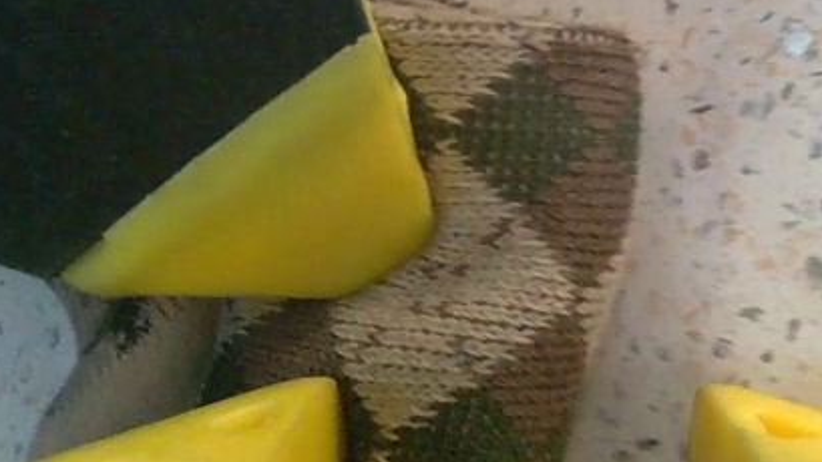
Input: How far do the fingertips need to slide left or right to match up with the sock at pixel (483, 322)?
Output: 0.4 cm left
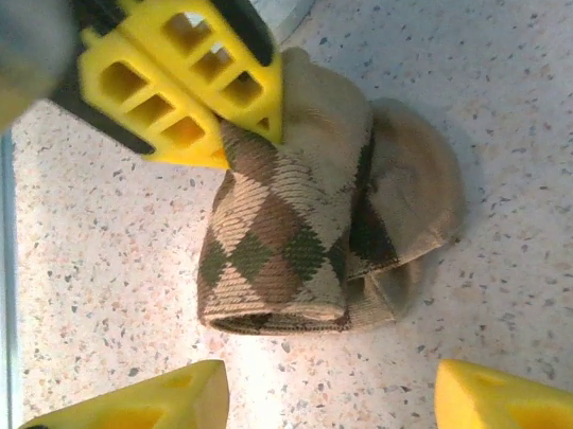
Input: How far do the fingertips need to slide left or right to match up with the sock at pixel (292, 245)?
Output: 1.1 cm left
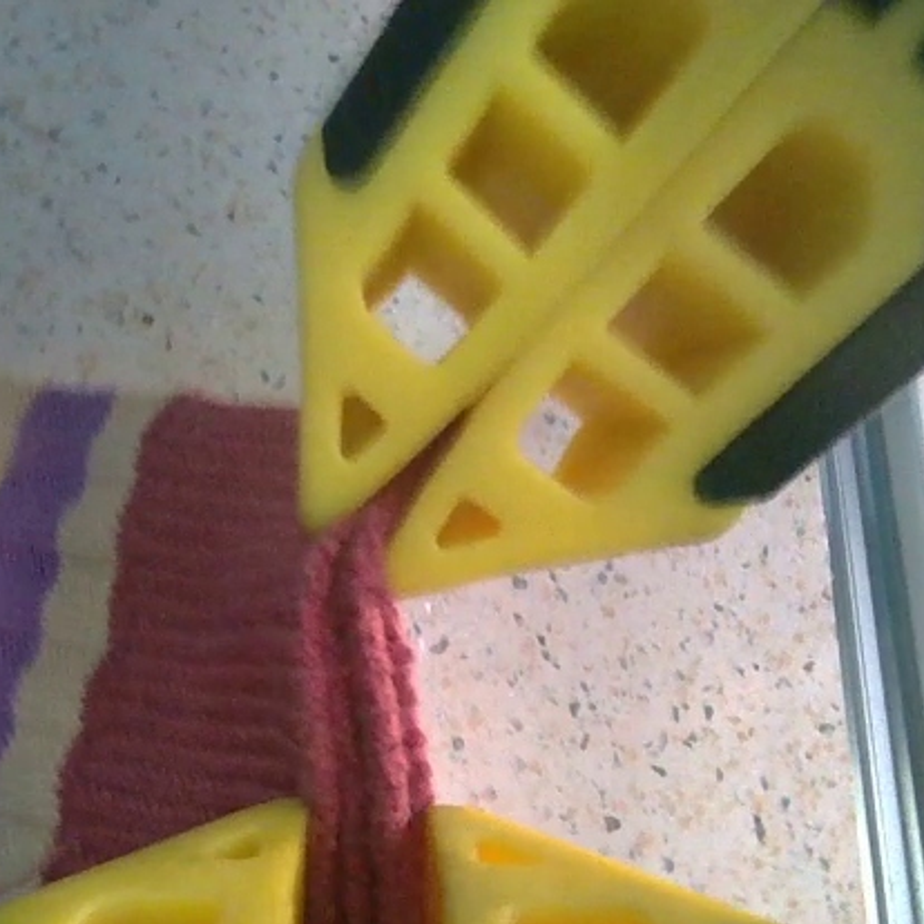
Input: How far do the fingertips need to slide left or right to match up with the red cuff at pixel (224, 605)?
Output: 1.8 cm left
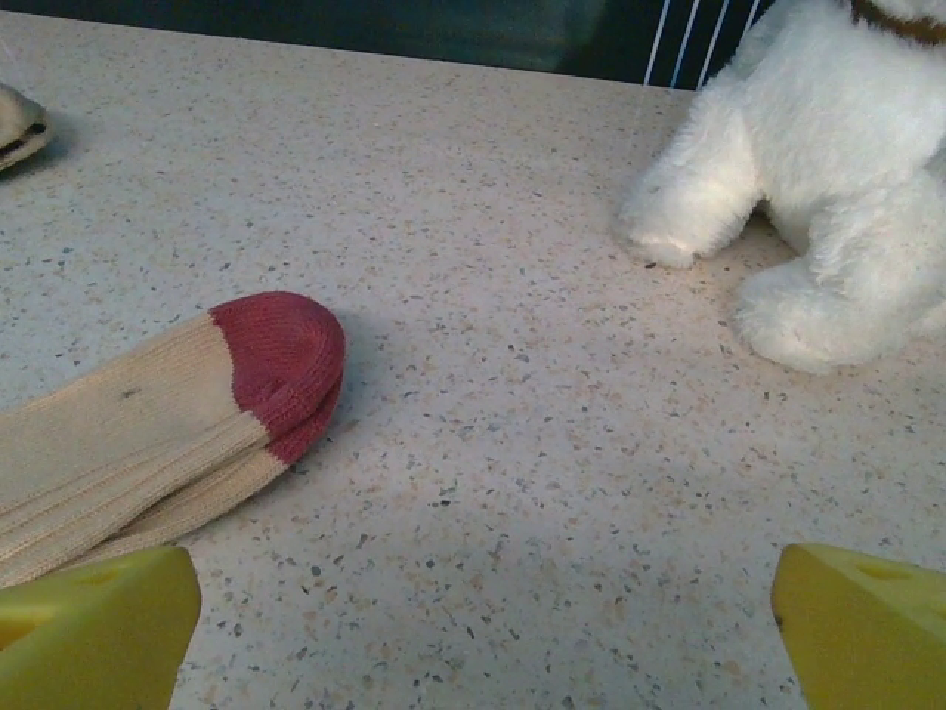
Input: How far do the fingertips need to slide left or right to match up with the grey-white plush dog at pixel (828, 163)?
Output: 12.0 cm right
